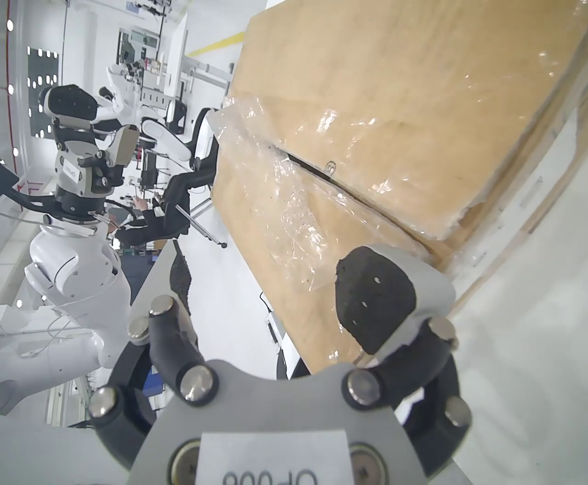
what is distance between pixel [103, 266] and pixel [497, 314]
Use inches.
It comes to 19.7 inches.
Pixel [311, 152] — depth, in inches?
Close to 6.0 inches.
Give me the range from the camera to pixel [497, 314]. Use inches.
Maybe 7.1 inches.
